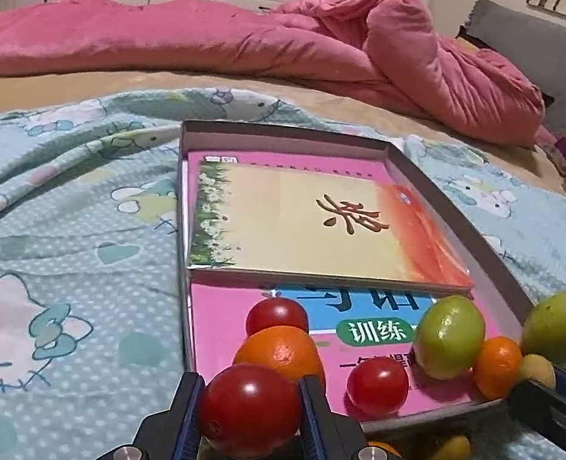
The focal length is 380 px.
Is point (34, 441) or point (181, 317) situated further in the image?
point (181, 317)

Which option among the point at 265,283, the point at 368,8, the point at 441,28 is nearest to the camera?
the point at 265,283

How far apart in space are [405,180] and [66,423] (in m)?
0.361

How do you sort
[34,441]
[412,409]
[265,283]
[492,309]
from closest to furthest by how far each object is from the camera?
[34,441]
[412,409]
[265,283]
[492,309]

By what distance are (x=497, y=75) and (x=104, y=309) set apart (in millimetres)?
808

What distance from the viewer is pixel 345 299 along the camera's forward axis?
0.225m

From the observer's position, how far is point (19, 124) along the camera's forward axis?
343 millimetres

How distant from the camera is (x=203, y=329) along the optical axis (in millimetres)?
185

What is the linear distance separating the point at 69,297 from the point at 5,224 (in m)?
0.085

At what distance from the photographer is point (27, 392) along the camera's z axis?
0.398 feet

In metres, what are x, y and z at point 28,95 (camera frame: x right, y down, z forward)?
(-0.376, -0.222, 0.452)

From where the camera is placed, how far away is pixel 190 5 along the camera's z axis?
98.9 cm

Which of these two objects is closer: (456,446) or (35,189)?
(456,446)

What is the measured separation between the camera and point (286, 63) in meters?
0.687

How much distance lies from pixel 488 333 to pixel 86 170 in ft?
1.092

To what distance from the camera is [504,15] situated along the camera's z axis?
1.556 m

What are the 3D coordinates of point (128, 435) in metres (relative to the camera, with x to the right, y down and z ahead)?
(-0.061, 0.080, 0.123)

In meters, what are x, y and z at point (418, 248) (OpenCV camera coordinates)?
(0.104, 0.012, 0.276)

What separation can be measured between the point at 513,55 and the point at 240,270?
6.413 ft

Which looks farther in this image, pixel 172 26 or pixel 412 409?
pixel 172 26

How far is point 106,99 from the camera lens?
0.388 meters

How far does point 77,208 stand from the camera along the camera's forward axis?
241 millimetres

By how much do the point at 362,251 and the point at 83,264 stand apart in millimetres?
182
